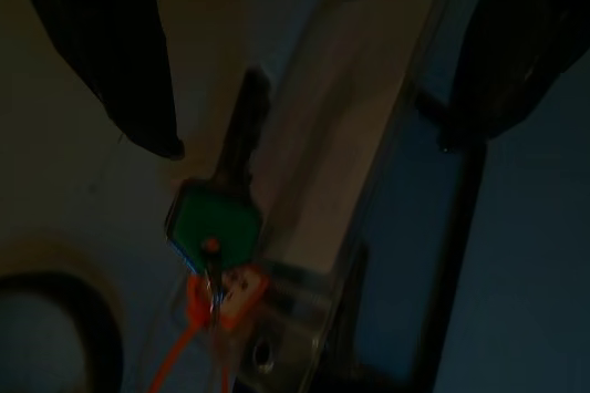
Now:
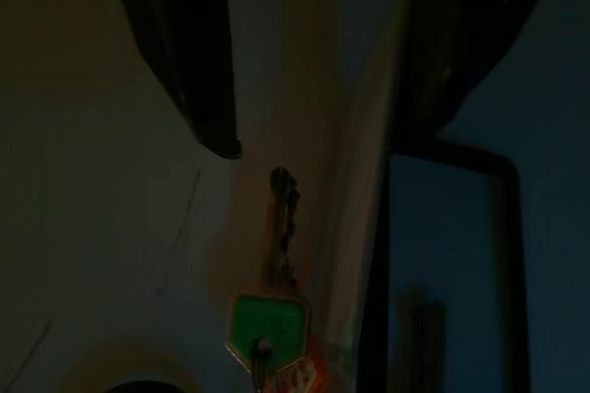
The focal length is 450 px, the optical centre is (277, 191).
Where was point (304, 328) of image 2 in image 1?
on the gripper
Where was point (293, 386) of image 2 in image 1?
moved
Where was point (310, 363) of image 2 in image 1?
on the gripper
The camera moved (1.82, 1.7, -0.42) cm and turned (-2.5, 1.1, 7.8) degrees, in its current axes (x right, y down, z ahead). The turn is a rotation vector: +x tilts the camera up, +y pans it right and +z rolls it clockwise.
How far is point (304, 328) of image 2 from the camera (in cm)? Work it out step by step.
In image 1: it moves with the camera, so can't triangulate
Depth: about 8.8 cm
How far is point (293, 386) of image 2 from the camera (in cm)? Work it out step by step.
In image 1: it moved, so can't triangulate
Depth: about 9.4 cm
